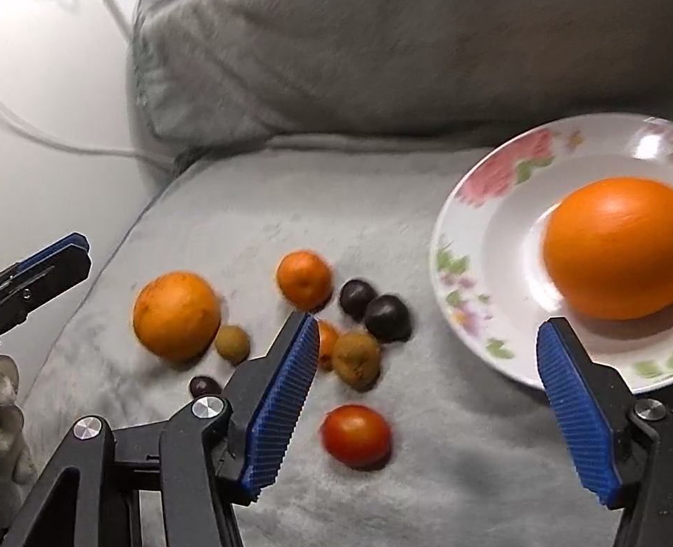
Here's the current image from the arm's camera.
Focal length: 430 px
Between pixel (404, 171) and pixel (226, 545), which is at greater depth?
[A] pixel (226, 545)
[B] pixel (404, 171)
[B]
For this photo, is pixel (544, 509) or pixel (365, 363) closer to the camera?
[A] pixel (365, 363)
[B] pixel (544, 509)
[B]
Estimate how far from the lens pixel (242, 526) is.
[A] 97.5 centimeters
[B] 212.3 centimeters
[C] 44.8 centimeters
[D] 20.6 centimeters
[D]
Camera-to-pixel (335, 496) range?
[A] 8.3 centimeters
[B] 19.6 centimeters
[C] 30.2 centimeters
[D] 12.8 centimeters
[B]
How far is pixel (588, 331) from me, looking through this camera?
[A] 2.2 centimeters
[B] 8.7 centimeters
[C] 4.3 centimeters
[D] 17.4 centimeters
[D]
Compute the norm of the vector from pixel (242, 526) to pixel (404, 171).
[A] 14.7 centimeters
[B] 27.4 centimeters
[B]
